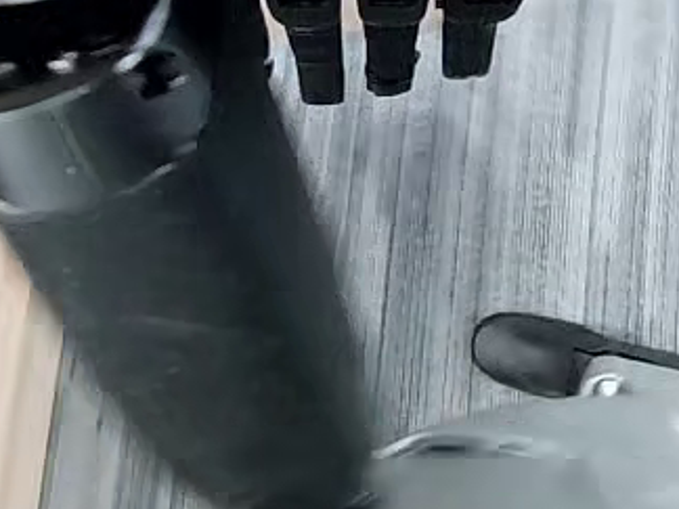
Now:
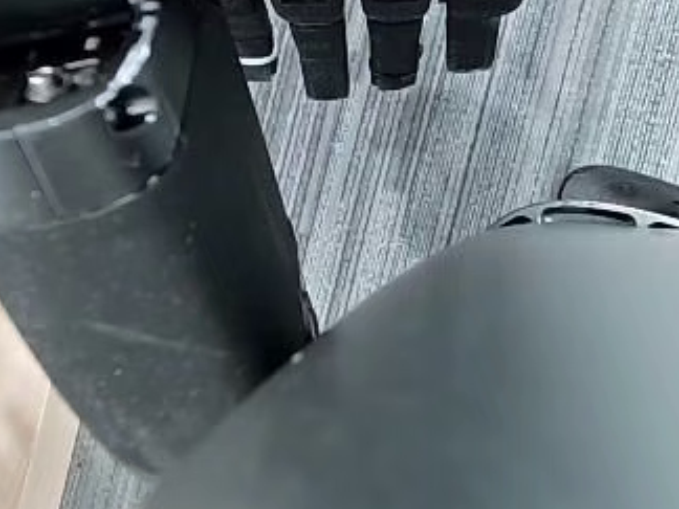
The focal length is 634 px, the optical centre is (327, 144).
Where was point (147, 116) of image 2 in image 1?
moved
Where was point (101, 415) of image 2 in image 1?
on the gripper
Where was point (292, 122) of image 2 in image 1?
hidden
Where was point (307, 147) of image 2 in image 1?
hidden
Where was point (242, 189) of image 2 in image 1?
on the gripper
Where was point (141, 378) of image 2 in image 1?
on the gripper
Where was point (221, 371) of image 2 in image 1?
on the gripper
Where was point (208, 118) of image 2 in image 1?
on the gripper
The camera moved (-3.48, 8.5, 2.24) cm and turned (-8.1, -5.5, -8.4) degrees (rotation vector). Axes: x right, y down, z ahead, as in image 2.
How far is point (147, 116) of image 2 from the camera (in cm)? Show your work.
Match in image 1: it moved, so can't triangulate
Estimated depth ≈ 5.5 cm
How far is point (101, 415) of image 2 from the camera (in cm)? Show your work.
Match in image 1: it moves with the camera, so can't triangulate
Estimated depth ≈ 7.3 cm
